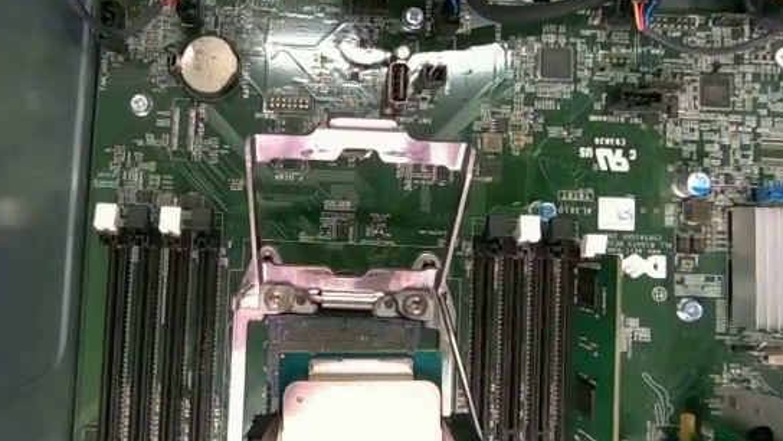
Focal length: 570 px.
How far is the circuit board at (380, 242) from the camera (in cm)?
19.9
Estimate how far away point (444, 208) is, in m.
0.200
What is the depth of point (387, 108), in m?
0.201
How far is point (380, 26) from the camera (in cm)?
20.3
